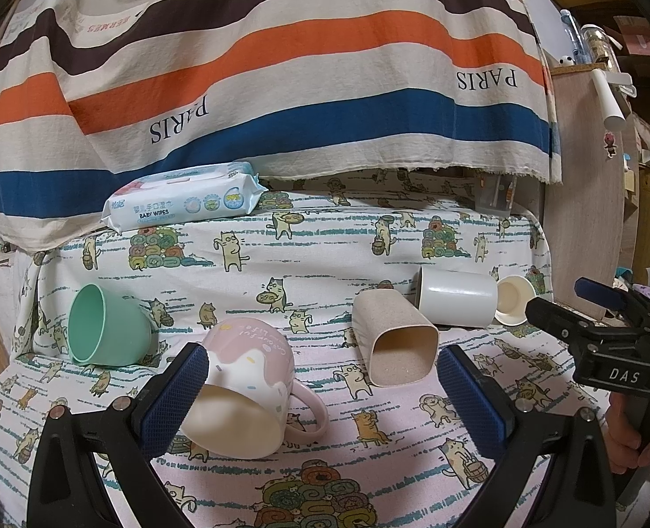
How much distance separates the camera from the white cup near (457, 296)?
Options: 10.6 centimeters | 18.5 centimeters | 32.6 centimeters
32.6 centimeters
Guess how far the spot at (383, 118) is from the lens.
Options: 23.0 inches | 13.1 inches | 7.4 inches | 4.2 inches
13.1 inches
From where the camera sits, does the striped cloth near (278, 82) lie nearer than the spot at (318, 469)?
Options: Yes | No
No
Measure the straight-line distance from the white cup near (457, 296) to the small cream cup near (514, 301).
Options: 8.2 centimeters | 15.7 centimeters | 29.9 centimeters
15.7 centimeters
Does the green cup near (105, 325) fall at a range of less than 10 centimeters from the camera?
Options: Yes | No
No
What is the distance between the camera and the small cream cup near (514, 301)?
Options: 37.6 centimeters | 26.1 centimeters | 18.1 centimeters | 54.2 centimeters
37.6 centimeters
